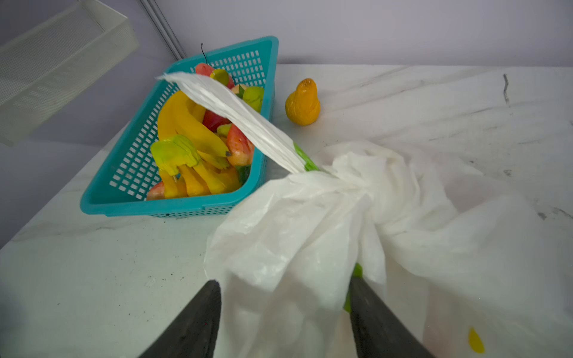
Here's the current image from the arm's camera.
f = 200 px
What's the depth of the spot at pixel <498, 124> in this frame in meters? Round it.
0.30
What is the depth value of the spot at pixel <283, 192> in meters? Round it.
0.12
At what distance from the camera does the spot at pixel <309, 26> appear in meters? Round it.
0.46
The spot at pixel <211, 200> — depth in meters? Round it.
0.22
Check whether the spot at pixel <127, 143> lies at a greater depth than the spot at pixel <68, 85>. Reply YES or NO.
NO
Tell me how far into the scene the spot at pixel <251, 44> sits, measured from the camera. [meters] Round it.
0.41
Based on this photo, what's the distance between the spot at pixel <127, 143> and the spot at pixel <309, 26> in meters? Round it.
0.44
